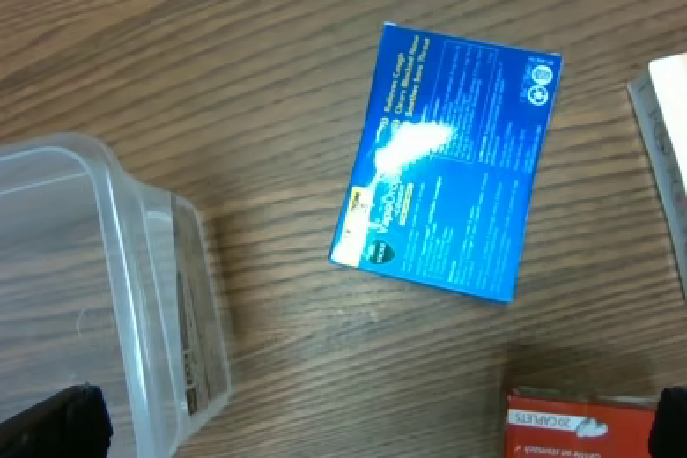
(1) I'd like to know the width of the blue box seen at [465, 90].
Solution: Roughly 7.7 centimeters
